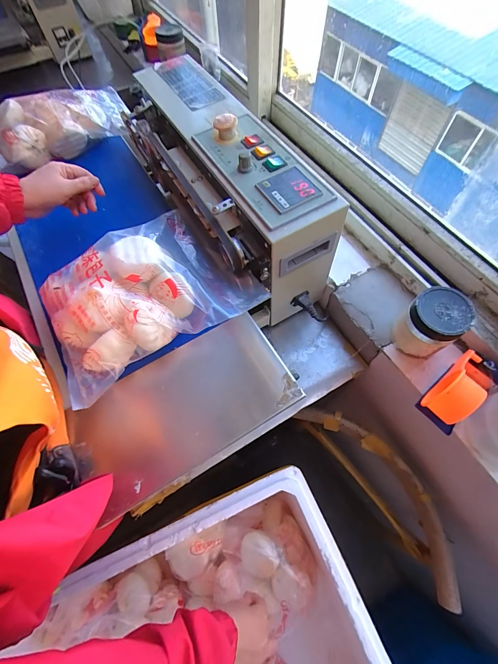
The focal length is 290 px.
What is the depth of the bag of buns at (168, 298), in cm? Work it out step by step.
Opposite edges: (71, 407), (267, 290)
Real size ~ 32.9 cm
Size in pixels = sqrt((267 - 71)**2 + (407 - 290)**2) = 228 px
Depth = focal length * real size / size in pixels = 290 * 32.9 / 228 = 41.8 cm
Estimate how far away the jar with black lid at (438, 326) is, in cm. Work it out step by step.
Opposite edges: (397, 348), (465, 296)
Real size ~ 14.0 cm
Size in pixels = sqrt((465 - 397)**2 + (348 - 296)**2) = 86 px
Depth = focal length * real size / size in pixels = 290 * 14.0 / 86 = 47.2 cm
